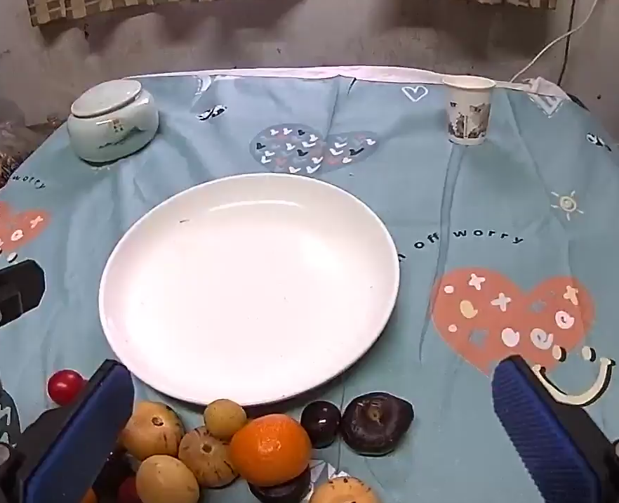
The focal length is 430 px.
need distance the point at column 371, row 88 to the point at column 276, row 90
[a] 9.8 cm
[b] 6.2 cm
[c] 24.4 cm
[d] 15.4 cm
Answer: [d] 15.4 cm
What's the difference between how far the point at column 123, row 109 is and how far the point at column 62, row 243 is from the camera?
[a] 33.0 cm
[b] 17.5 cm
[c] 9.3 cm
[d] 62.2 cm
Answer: [c] 9.3 cm
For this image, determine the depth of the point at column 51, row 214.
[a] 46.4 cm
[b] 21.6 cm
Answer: [a] 46.4 cm
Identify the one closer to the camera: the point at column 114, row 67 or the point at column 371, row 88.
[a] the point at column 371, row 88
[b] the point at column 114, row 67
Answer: [a] the point at column 371, row 88
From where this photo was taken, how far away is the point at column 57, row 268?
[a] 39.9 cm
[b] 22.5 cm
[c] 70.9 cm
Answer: [a] 39.9 cm
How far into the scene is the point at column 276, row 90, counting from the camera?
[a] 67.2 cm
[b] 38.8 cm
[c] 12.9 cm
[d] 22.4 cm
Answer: [a] 67.2 cm
